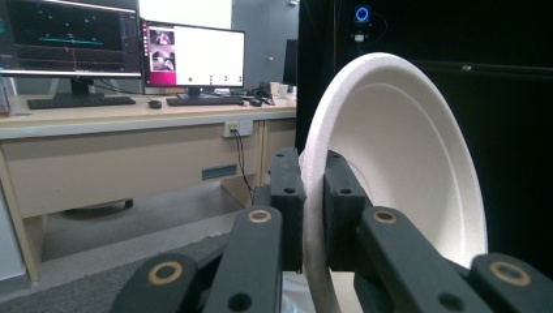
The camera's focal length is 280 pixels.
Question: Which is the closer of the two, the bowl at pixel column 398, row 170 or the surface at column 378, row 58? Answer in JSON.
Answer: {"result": "surface at column 378, row 58"}

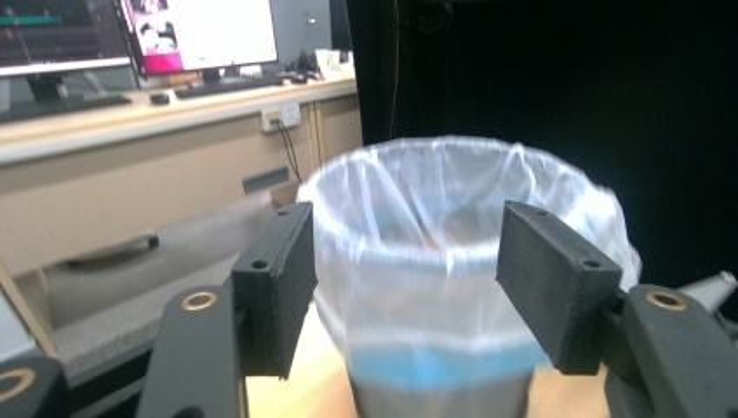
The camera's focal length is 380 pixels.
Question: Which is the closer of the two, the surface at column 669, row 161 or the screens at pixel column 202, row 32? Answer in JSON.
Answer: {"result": "surface at column 669, row 161"}

